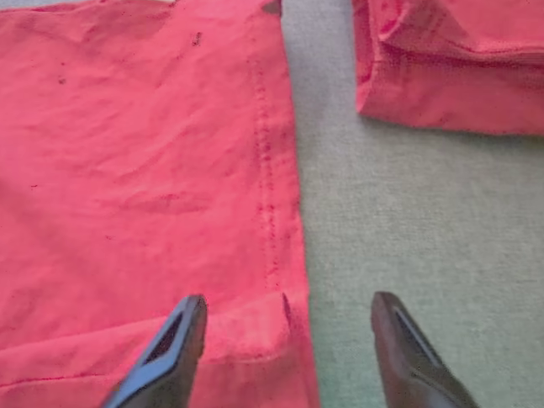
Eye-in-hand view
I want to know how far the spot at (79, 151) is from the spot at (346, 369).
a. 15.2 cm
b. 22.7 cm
a.
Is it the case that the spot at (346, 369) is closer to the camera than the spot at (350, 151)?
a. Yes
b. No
a.
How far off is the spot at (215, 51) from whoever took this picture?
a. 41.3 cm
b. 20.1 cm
b.
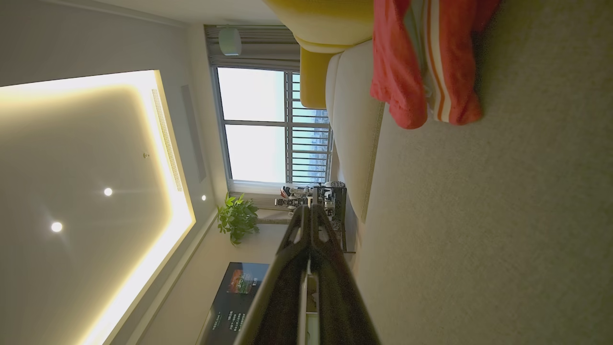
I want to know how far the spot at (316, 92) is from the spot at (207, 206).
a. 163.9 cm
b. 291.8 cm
b.
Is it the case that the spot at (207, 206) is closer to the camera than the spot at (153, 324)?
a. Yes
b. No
b.
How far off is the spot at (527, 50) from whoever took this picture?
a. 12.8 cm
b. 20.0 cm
a.
